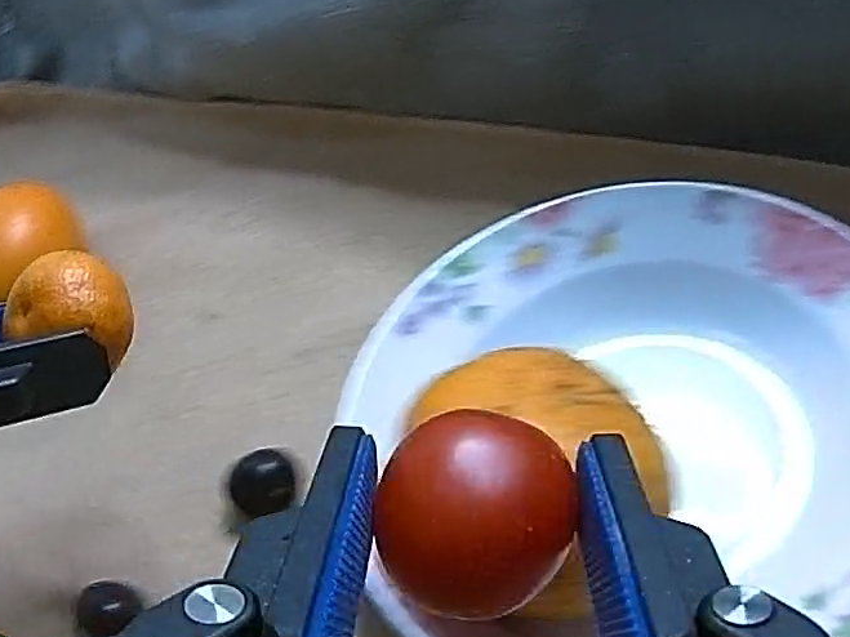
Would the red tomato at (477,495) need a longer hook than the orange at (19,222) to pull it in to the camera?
no
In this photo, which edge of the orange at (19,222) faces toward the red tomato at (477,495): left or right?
right
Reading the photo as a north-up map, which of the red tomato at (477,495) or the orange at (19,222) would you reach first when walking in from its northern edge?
the orange
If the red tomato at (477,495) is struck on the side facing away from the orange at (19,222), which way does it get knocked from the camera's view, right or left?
left
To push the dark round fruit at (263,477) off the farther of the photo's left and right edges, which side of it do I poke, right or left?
left
